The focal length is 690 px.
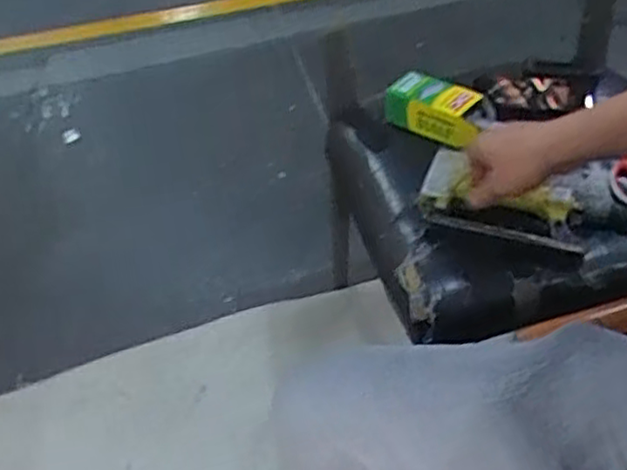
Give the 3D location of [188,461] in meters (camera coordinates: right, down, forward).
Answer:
(-0.203, 0.370, 1.136)

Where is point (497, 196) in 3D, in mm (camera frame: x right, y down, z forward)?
(189, -39, 706)

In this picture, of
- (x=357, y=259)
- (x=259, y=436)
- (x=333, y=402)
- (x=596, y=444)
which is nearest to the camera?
(x=596, y=444)

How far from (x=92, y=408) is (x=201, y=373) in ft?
0.630

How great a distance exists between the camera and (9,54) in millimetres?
2439

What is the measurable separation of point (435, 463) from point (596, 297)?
352 mm

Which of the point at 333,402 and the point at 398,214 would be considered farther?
the point at 398,214

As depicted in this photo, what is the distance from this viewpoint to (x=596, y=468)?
18.36 inches

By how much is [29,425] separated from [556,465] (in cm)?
96.3

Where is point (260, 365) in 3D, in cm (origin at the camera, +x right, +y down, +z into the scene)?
(-9.5, 23.4, 124.0)

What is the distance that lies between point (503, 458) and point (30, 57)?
222.2cm

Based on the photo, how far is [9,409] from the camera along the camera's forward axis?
3.922 ft

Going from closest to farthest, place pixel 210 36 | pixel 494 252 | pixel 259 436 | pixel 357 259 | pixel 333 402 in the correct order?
1. pixel 333 402
2. pixel 494 252
3. pixel 259 436
4. pixel 357 259
5. pixel 210 36

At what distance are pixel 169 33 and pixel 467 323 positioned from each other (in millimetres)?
1763

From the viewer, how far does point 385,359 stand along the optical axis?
585 millimetres

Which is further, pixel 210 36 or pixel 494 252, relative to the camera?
pixel 210 36

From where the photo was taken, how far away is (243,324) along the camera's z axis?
129.9 cm

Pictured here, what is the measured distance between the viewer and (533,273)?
0.755 m

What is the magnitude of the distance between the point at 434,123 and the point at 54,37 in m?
1.825

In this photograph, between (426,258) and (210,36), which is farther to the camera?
(210,36)

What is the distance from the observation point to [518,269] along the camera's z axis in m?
0.756

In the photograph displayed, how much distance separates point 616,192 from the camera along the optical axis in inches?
31.29

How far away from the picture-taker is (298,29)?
6.811 feet
